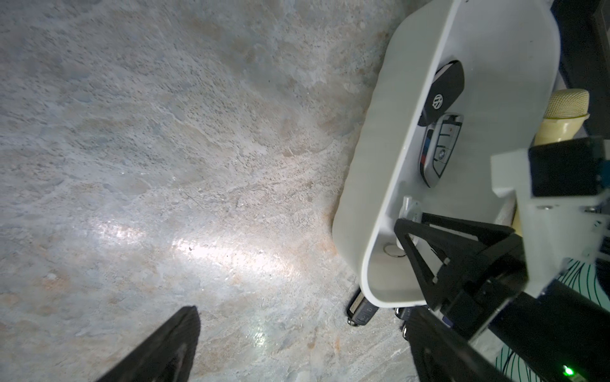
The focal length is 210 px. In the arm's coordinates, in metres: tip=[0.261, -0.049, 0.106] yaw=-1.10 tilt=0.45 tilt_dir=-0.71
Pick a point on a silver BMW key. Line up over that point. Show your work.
Silver BMW key: at (439, 148)
Going straight down, the gripper lands at: (253, 223)
Error right in the picture ~ 0.199 m
Error up in the picture ~ 0.050 m
Picture right, in the arm's axes = (cos(yaw), sin(yaw)) = (cos(-1.10), sin(-1.10)) = (0.454, -0.891)
Picture up, in the arm's axes = (-sin(yaw), cos(yaw)) = (0.891, 0.454)
Move = error right * picture right + error up * picture up = 0.199 * (0.454, -0.891) + 0.050 * (0.891, 0.454) = (0.135, -0.155) m
Goal = tip + move = (0.261, -0.049) + (0.135, -0.155) = (0.396, -0.204) m
Distance to move = sqrt(0.135**2 + (-0.155)**2) = 0.206 m
Lined up already (within 0.02 m)? 0.206 >= 0.02, so no
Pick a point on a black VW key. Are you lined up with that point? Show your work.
Black VW key: at (443, 93)
Going straight down, the gripper lands at: (253, 223)
Error right in the picture ~ 0.186 m
Error up in the picture ~ 0.101 m
Picture right, in the arm's axes = (cos(yaw), sin(yaw)) = (cos(-1.10), sin(-1.10)) = (0.454, -0.891)
Picture up, in the arm's axes = (-sin(yaw), cos(yaw)) = (0.891, 0.454)
Move = error right * picture right + error up * picture up = 0.186 * (0.454, -0.891) + 0.101 * (0.891, 0.454) = (0.174, -0.120) m
Goal = tip + move = (0.261, -0.049) + (0.174, -0.120) = (0.435, -0.169) m
Distance to move = sqrt(0.174**2 + (-0.120)**2) = 0.211 m
Lined up (within 0.02 m)? 0.211 >= 0.02, so no
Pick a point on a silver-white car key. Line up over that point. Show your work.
Silver-white car key: at (407, 206)
Going straight down, the gripper lands at: (253, 223)
Error right in the picture ~ 0.167 m
Error up in the picture ~ -0.007 m, ignoring height (the point only appears above the landing spot because of the viewpoint)
Picture right, in the arm's axes = (cos(yaw), sin(yaw)) = (cos(-1.10), sin(-1.10)) = (0.454, -0.891)
Picture up, in the arm's axes = (-sin(yaw), cos(yaw)) = (0.891, 0.454)
Move = error right * picture right + error up * picture up = 0.167 * (0.454, -0.891) + (-0.007) * (0.891, 0.454) = (0.070, -0.152) m
Goal = tip + move = (0.261, -0.049) + (0.070, -0.152) = (0.331, -0.201) m
Distance to move = sqrt(0.070**2 + (-0.152)**2) = 0.167 m
Lined up already (within 0.02 m)? 0.167 >= 0.02, so no
